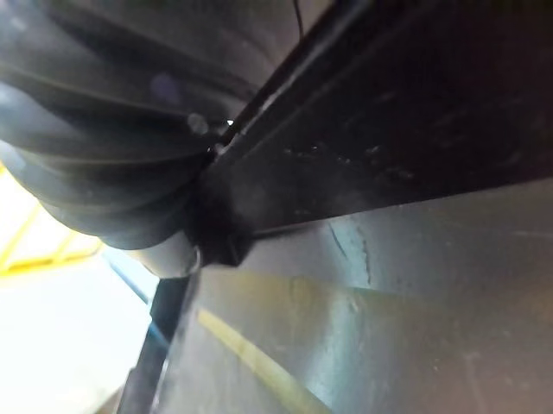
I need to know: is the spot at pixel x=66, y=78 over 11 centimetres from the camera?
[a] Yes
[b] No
[b] No
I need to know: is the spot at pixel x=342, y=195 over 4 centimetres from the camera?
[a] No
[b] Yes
[b] Yes
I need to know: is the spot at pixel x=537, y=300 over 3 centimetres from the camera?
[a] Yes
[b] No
[a] Yes
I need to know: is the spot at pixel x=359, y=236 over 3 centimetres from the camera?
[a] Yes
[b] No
[a] Yes
